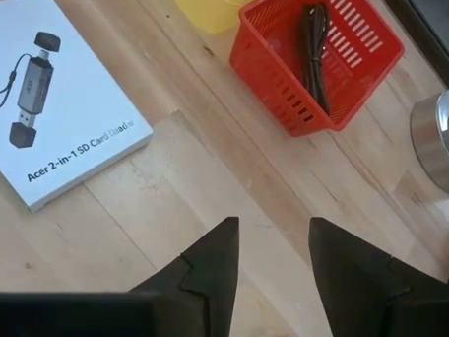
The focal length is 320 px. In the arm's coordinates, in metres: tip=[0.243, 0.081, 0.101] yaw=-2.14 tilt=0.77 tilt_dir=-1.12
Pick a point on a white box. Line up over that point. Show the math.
White box: pixel (32, 93)
Going straight down, the gripper lands at: (176, 245)
Offset right in the picture ≈ -0.094 m
Offset up in the picture ≈ 0.082 m
Picture right, in the arm's axes = (cos(yaw), sin(yaw)) = (cos(-2.14), sin(-2.14)) = (-0.539, -0.842)
Picture up, in the arm's axes = (-sin(yaw), cos(yaw)) = (0.842, -0.539)
Move = offset right × picture right + offset up × picture up = -0.094 × (-0.539, -0.842) + 0.082 × (0.842, -0.539) = (0.120, 0.035) m
Target = tip + move = (0.243, 0.081) + (0.120, 0.035) = (0.363, 0.116) m
Distance to move = √(0.120² + 0.035²) = 0.125 m
Already lined up (within 0.02 m)? 0.125 ≥ 0.02, so no
